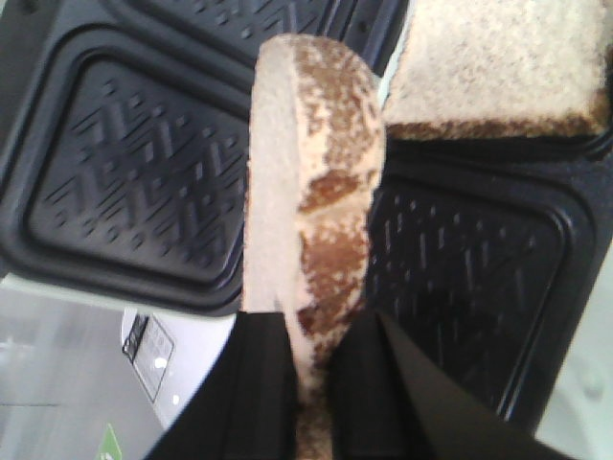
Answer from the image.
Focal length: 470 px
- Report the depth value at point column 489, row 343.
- 0.192 meters.
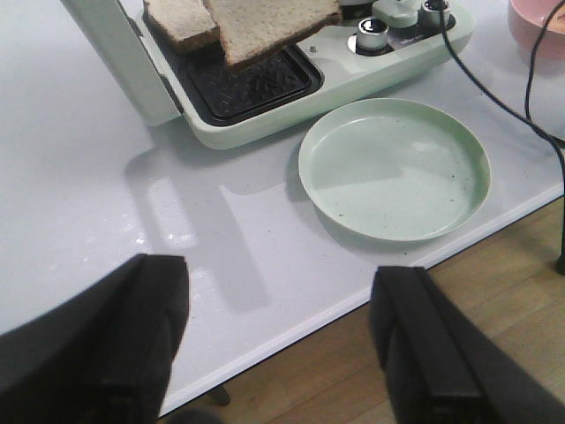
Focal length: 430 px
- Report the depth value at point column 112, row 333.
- 0.084 meters.
